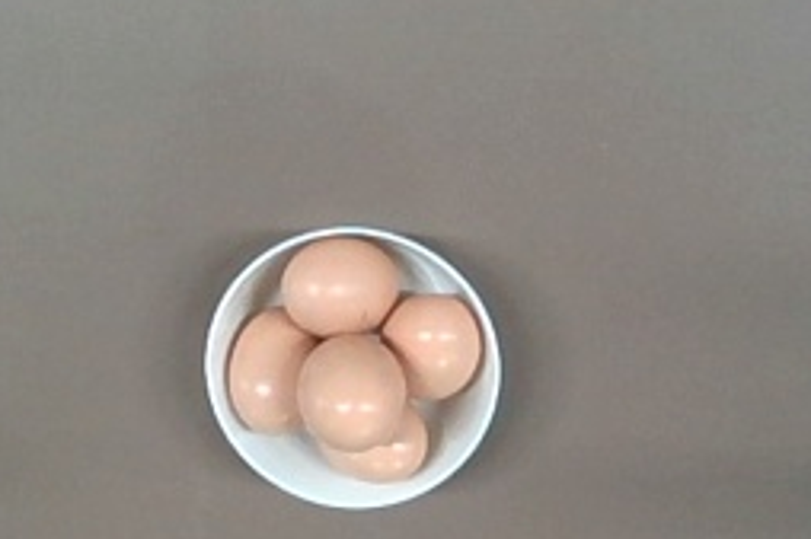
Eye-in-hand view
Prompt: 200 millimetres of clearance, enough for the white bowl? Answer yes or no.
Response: yes

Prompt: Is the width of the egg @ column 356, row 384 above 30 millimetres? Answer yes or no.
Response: yes

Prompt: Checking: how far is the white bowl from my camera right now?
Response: roughly 520 millimetres

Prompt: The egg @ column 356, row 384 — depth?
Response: roughly 477 millimetres

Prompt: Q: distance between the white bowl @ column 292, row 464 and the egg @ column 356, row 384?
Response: roughly 62 millimetres

